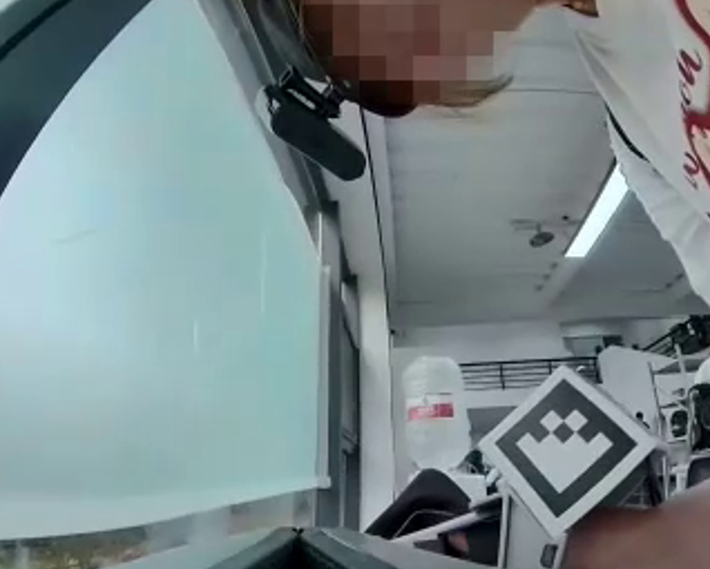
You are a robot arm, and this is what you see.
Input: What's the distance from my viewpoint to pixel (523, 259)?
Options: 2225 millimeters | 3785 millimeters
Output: 3785 millimeters
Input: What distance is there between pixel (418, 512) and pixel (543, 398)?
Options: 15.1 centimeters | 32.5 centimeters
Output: 32.5 centimeters
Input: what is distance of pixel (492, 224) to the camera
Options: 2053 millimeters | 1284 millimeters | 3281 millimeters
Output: 3281 millimeters
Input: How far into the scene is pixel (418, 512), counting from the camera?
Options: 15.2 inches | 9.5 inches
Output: 15.2 inches
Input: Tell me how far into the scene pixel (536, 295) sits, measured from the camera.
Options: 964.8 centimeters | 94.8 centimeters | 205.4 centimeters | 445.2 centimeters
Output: 445.2 centimeters
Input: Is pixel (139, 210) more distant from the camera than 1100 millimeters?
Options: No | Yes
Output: No
